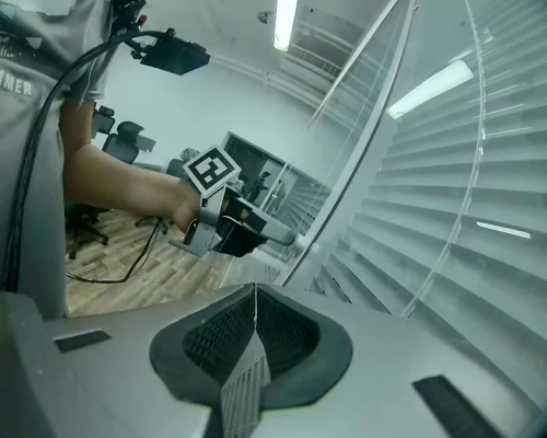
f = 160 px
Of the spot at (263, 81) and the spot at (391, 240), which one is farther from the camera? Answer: The spot at (263, 81) is further away.
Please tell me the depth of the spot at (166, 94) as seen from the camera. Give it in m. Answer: I'd say 2.36 m.
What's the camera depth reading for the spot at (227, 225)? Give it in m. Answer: Around 0.24 m.
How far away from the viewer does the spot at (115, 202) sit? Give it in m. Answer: It's 0.21 m away.
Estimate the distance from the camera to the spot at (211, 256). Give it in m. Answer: I'd estimate 2.19 m.
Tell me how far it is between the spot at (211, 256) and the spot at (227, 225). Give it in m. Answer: The distance is about 2.17 m.
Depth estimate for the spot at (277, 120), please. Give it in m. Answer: Roughly 2.73 m from the viewpoint.
